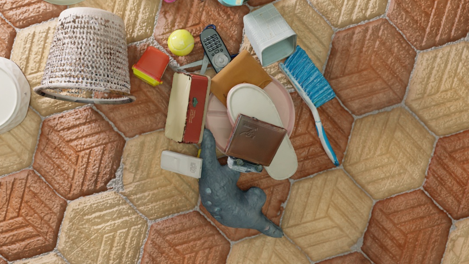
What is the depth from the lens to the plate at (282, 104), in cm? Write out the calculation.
Edges: (205, 126), (293, 102)
Physical span across the view ≈ 23.1 cm
Span in the image = √((293 − 205)² + (126 − 102)²) = 91 px
Focal length ≈ 410 px
Depth = focal length × physical span ÷ span in the image = 410 × 23.1 ÷ 91 = 104.1 cm
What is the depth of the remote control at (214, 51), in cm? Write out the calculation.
Edges: (204, 28), (224, 66)
Physical span across the view ≈ 10.7 cm
Span in the image = √((224 − 204)² + (66 − 28)²) = 43 px
Depth = focal length × physical span ÷ span in the image = 410 × 10.7 ÷ 43 = 102.0 cm
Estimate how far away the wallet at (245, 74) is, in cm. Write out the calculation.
Edges: (218, 100), (259, 63)
Physical span across the view ≈ 13.4 cm
Span in the image = √((259 − 218)² + (100 − 63)²) = 55 px
Depth = focal length × physical span ÷ span in the image = 410 × 13.4 ÷ 55 = 99.9 cm
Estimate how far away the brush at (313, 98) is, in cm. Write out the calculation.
Edges: (283, 62), (338, 164)
Physical span across the view ≈ 29.2 cm
Span in the image = √((338 − 283)² + (164 − 62)²) = 116 px
Depth = focal length × physical span ÷ span in the image = 410 × 29.2 ÷ 116 = 103.2 cm
